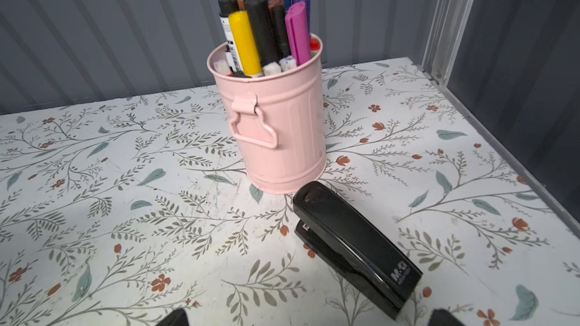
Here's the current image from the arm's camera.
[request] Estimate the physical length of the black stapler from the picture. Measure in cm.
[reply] It measures roughly 9.6 centimeters.
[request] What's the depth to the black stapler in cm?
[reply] Around 15.8 centimeters.
